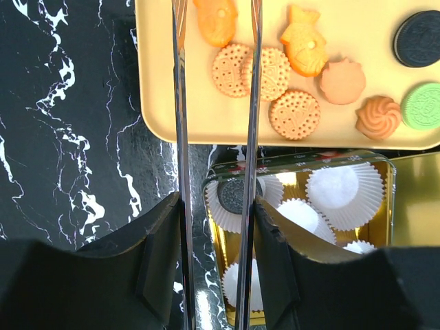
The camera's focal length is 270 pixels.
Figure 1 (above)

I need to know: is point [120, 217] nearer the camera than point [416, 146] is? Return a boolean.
False

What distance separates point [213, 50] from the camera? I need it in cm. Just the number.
25.5

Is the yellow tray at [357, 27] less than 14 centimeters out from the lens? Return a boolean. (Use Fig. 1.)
False

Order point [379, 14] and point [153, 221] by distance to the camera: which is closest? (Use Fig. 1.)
point [153, 221]

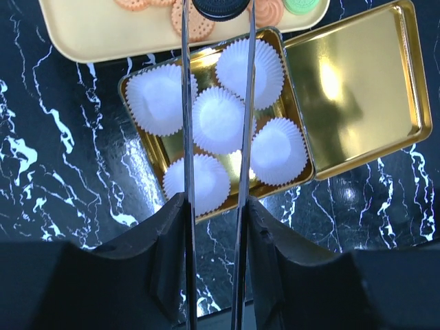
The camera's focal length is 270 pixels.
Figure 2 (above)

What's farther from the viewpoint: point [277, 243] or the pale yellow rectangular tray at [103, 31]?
pale yellow rectangular tray at [103, 31]

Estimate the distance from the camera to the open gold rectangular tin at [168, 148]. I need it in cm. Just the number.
30.9

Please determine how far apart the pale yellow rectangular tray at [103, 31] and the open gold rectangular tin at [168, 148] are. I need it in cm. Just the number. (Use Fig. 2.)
14.5

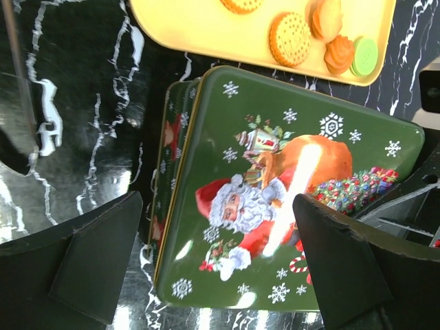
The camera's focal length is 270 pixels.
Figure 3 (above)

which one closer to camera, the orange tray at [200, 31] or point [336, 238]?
point [336, 238]

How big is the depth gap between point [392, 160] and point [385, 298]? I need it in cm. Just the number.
12.5

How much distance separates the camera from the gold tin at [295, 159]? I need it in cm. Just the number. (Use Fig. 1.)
25.7

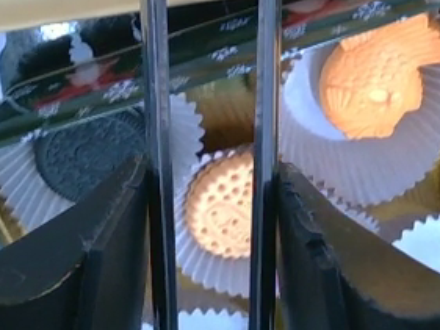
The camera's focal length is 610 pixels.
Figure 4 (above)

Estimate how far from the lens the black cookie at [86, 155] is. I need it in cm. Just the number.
23.0

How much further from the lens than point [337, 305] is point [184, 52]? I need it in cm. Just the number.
12.4

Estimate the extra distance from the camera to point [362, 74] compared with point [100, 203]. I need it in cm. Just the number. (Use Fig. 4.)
10.0

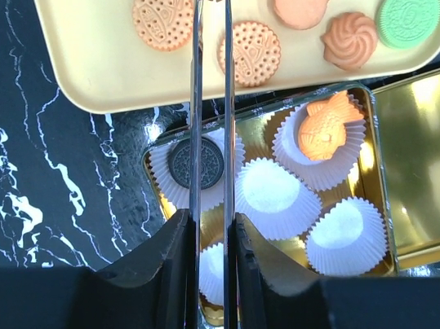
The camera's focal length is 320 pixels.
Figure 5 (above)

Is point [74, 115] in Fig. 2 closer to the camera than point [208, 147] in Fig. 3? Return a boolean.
False

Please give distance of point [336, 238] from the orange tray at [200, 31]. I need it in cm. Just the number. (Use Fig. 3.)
19.4

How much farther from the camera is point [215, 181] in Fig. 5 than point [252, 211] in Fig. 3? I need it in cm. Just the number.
8.7

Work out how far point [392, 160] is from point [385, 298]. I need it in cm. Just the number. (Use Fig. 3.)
15.5

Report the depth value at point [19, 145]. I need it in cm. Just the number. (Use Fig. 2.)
30.9

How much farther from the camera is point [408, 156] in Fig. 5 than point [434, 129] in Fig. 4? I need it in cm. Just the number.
6.3

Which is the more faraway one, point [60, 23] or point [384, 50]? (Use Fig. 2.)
point [384, 50]

